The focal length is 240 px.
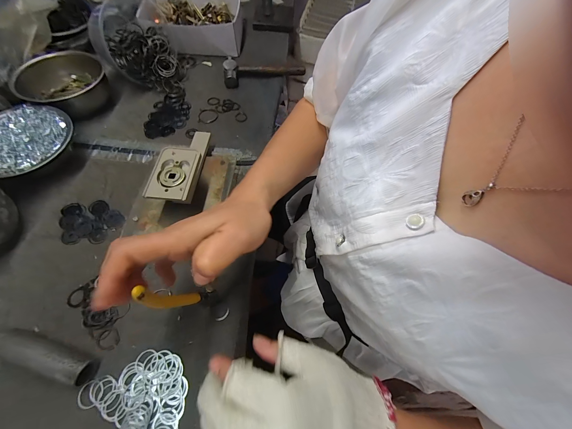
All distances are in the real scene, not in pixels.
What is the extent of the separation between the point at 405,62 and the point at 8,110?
1.721ft

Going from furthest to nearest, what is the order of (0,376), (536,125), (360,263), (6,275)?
(6,275)
(0,376)
(360,263)
(536,125)

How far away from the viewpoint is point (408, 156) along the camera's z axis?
194mm

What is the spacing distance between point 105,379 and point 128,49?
0.490 metres

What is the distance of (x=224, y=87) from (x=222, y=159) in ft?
0.643

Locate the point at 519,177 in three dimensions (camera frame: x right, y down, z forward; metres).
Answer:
(0.138, -0.022, 0.142)

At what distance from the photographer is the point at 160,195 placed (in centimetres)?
27.8

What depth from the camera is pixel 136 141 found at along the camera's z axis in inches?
15.56

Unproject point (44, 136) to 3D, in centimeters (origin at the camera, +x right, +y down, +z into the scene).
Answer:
(-33.7, -10.9, 33.5)

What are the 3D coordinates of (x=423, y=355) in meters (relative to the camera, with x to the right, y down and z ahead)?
(0.103, 0.106, 0.180)

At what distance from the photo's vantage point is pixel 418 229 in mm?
185

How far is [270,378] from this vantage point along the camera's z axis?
19.2 centimetres

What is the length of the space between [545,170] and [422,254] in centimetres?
8.0

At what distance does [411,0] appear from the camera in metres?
0.187

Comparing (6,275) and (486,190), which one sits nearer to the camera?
(486,190)

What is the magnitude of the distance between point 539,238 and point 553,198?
0.073 feet

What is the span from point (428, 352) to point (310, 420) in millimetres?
100

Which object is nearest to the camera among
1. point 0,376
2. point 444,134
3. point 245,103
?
point 444,134

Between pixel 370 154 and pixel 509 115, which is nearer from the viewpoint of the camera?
pixel 509 115

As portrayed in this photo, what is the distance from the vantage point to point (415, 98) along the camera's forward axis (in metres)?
0.184

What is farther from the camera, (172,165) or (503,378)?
(172,165)

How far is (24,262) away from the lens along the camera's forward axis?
29.1 centimetres

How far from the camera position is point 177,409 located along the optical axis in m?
0.235
